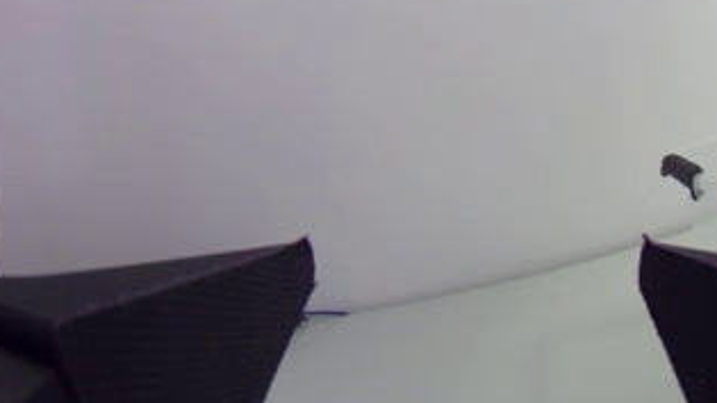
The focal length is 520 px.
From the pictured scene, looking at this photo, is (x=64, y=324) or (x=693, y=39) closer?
(x=64, y=324)

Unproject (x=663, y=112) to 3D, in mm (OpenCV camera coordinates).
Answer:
(461, -127, 679)

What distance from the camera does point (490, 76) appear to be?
0.740 metres

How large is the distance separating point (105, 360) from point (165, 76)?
924mm

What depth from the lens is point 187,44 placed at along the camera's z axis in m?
0.861

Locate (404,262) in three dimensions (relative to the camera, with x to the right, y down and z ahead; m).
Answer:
(0.072, 0.100, 0.836)

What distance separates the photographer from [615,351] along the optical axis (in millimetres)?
461

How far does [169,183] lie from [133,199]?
4.13 inches

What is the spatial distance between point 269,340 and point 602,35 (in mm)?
752

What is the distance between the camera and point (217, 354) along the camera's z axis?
77 millimetres

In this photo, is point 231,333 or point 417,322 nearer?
point 231,333

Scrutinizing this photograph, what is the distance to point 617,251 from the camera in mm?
737

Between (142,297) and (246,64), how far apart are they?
2.713 feet

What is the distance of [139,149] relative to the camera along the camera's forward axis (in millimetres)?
933

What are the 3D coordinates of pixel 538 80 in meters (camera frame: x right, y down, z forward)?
(0.267, -0.179, 0.722)

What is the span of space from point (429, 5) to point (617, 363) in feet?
1.870

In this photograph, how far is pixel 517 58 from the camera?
723 millimetres

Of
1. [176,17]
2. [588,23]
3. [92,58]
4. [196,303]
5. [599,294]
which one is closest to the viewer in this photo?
[196,303]

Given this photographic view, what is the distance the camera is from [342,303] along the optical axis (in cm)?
87.9

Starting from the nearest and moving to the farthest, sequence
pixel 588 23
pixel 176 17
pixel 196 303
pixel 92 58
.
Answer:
pixel 196 303 → pixel 588 23 → pixel 176 17 → pixel 92 58

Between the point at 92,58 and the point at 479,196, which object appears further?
the point at 92,58

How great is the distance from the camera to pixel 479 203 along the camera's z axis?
2.573 ft

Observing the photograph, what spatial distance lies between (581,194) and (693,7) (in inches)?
13.79
